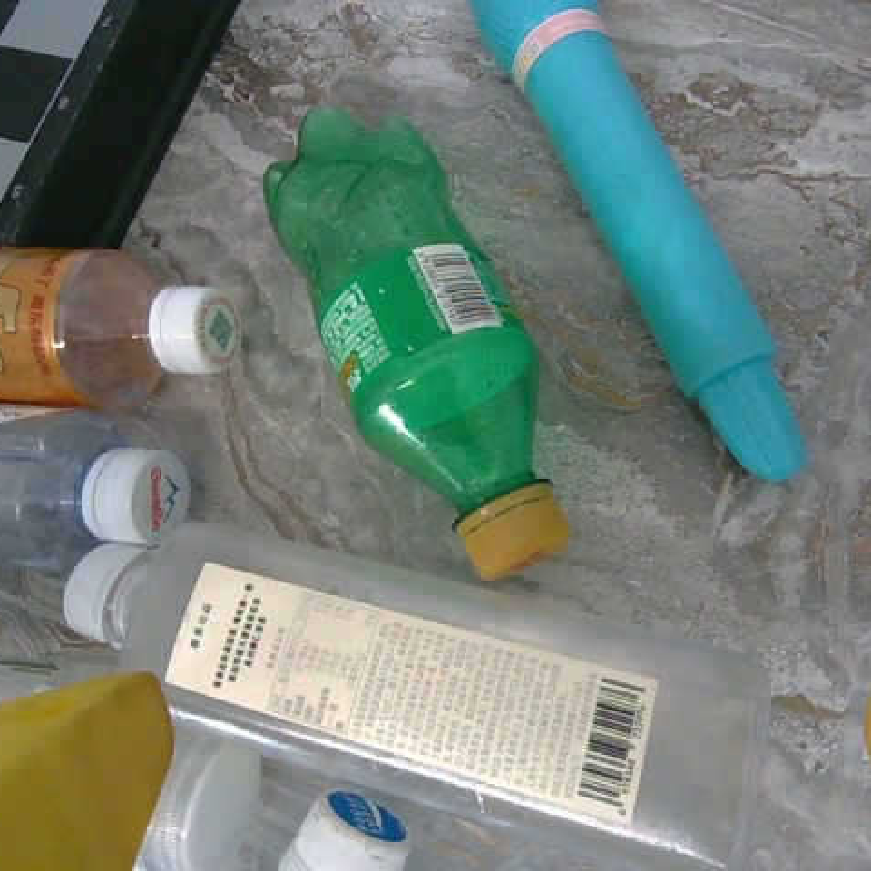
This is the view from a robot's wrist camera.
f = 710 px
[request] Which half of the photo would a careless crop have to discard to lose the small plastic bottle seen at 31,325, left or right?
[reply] left
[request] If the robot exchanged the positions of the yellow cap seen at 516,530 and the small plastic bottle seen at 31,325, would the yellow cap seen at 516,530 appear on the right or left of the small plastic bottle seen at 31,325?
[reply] left
